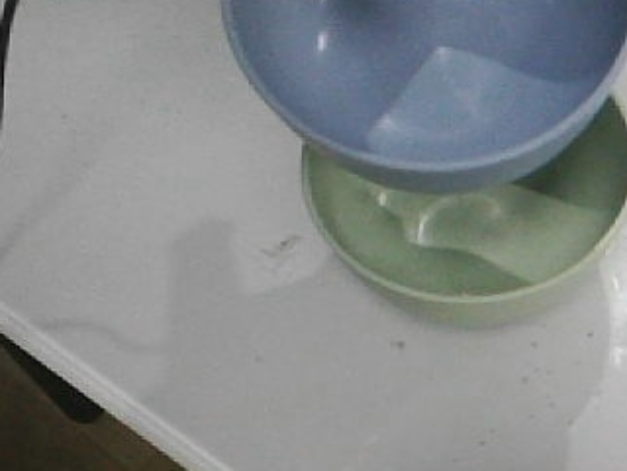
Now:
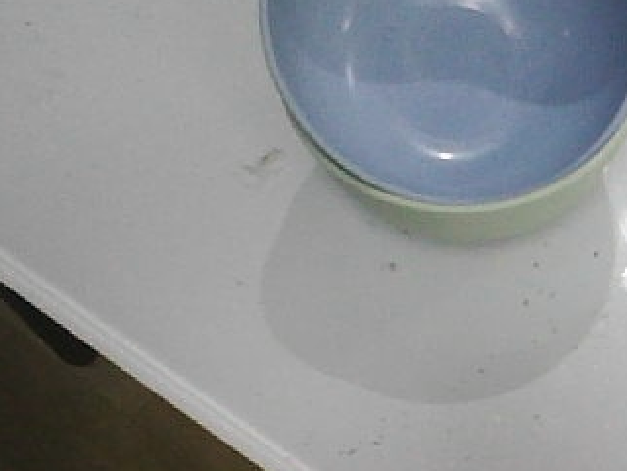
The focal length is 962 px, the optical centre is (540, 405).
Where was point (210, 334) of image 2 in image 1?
[229, 408]
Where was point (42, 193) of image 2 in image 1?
[74, 275]
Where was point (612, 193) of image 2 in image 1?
[606, 279]
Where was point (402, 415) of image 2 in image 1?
out of view
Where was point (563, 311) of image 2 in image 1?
[559, 387]
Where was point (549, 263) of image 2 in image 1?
[546, 343]
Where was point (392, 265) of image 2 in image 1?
[400, 344]
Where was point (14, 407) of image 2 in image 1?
[20, 463]
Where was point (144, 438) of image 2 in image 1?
out of view
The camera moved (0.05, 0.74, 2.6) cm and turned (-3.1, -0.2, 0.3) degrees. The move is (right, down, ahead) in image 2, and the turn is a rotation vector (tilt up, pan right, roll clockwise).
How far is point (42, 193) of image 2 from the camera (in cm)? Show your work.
Match in image 1: (74, 275)
Lens distortion: small
With the camera's turn undone = (74, 275) rotated by (3.1, 0.2, -0.3) degrees = (73, 224)
Disparity in x = 73 - 42 = 31 px
Pixels from centre = 73 - 540 = -467 px
Depth = (focal length * move right - pixels from centre * move ahead) / disparity = (962 * 0.05 - (-467) * 2.6) / 31 = (48.1 - (-1214.2)) / 31 = 1262.3 / 31 = 40.7 cm
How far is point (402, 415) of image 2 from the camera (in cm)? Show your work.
Match in image 1: out of view, so can't triangulate
Depth: about 36.3 cm
